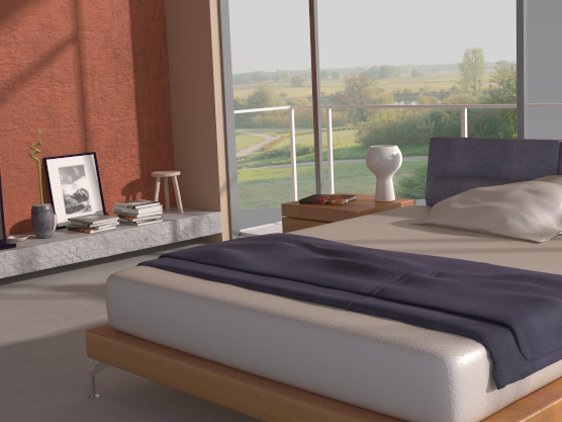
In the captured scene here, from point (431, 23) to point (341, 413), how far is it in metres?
22.4

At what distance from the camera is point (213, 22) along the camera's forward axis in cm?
714

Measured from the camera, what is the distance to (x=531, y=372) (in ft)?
9.50

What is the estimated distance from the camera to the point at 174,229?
703 cm

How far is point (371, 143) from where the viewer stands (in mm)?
24557

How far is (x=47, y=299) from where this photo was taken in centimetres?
579

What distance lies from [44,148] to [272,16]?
1768 centimetres

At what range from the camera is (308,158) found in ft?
80.3

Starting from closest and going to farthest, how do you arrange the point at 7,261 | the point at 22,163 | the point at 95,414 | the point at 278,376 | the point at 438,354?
the point at 438,354 < the point at 278,376 < the point at 95,414 < the point at 7,261 < the point at 22,163

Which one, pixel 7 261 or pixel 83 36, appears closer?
pixel 7 261

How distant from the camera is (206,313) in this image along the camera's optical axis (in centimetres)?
337

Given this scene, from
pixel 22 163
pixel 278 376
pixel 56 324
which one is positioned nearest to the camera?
pixel 278 376

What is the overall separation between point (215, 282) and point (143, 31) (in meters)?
4.25

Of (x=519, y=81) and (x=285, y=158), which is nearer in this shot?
(x=519, y=81)

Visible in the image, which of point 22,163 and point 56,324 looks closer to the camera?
point 56,324

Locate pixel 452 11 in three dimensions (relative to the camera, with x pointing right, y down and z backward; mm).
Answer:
(4604, -5360, -24209)

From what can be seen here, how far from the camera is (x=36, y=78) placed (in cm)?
672

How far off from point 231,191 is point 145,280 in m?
3.71

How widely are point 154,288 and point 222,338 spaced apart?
460 mm

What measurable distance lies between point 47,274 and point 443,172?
3007mm

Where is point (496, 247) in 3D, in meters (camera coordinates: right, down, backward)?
(0.97, 0.16, -4.05)

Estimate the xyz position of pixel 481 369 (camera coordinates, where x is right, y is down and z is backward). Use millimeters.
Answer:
(600, 475, -2708)

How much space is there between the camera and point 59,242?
6307mm
